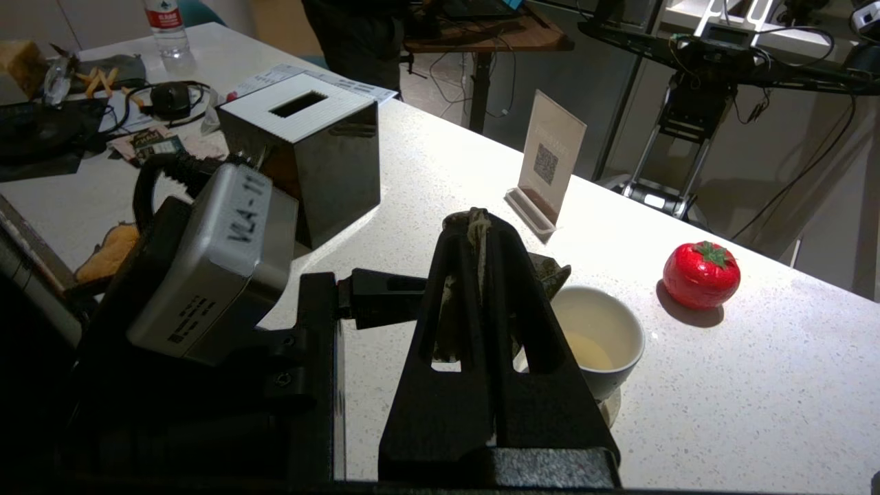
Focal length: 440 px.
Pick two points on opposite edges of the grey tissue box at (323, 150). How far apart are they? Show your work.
Real span ≈ 20.4 cm
Endpoints: (271, 84), (370, 210)
Span in pixels = √((370 − 271)² + (210 − 84)²) = 160 px
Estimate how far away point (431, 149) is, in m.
0.759
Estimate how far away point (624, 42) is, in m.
1.294
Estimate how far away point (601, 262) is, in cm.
57.7
